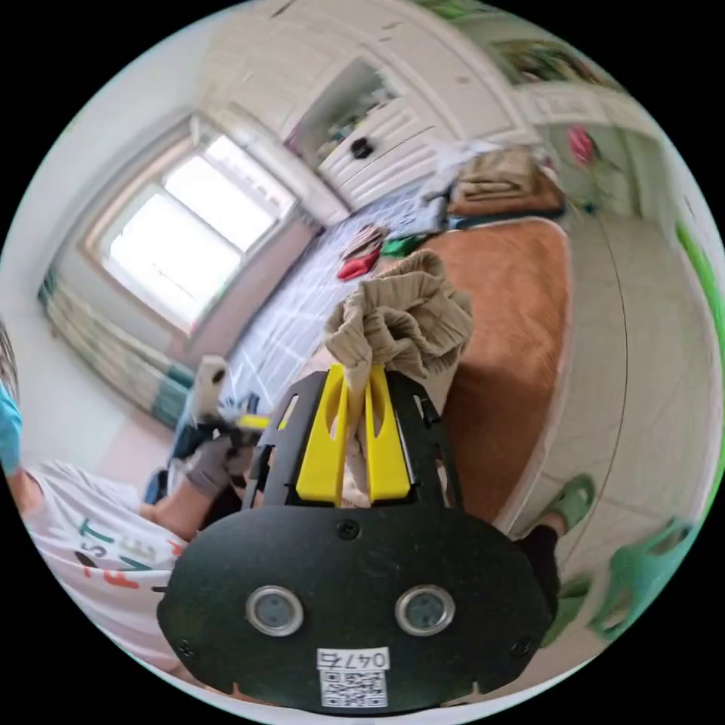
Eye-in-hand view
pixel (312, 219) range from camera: 1.9 m
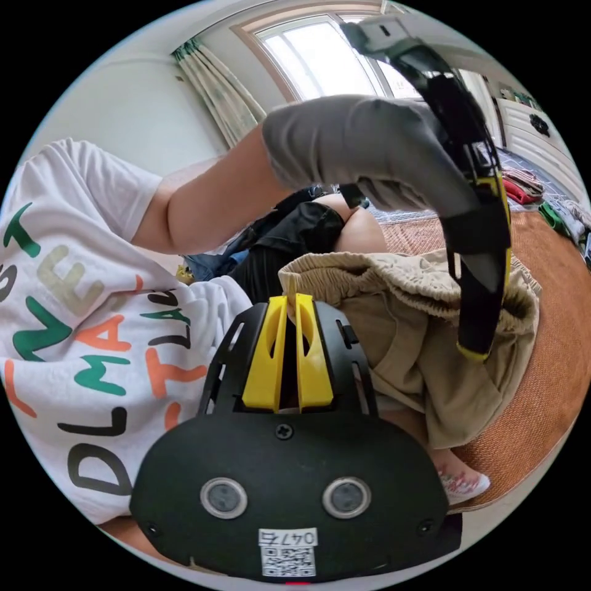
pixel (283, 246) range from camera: 0.3 m
